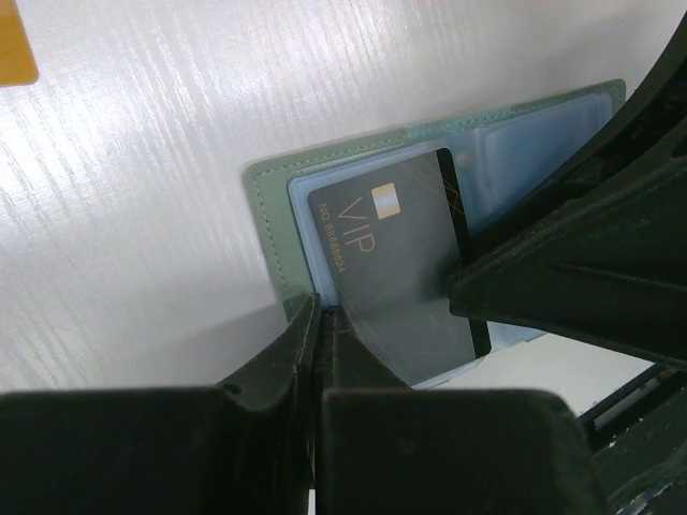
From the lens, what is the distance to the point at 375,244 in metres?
0.150

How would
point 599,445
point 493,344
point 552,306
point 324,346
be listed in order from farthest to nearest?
point 599,445
point 493,344
point 552,306
point 324,346

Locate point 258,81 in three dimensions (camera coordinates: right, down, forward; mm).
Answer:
(-28, -57, 131)

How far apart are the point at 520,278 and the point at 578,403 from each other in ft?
0.445

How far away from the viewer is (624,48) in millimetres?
181

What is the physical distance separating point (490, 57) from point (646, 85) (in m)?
0.053

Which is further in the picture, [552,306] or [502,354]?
[502,354]

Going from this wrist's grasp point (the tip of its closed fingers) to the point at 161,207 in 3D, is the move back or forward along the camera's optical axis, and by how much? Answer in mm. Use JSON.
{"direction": "back", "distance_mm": 21}

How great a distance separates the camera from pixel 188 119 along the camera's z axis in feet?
0.413

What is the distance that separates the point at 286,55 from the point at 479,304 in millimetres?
103

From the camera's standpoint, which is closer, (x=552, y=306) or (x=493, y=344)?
(x=552, y=306)

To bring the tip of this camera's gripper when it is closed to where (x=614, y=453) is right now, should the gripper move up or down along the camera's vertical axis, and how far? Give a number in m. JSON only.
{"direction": "down", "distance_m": 0.097}

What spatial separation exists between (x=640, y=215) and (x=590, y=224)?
0.012 metres

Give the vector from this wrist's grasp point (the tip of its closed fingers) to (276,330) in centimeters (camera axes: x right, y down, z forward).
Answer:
(-1.9, 0.6, 0.1)

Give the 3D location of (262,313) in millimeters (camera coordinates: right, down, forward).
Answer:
(-29, 18, 147)

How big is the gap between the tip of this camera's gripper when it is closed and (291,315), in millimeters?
13

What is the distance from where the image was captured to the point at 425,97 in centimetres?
15.2

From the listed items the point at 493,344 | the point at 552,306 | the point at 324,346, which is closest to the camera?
the point at 324,346

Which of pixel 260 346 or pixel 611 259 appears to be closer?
pixel 611 259

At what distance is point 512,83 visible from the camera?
165 mm

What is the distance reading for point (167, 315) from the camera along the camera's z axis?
0.136 m

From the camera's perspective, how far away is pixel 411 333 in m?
0.160

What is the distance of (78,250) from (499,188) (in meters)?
0.146

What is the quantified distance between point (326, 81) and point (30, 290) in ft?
0.362

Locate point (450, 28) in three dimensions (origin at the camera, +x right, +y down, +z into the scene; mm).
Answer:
(37, -84, 150)

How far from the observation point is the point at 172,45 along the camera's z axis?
4.73 inches

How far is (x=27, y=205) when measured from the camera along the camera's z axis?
116 millimetres
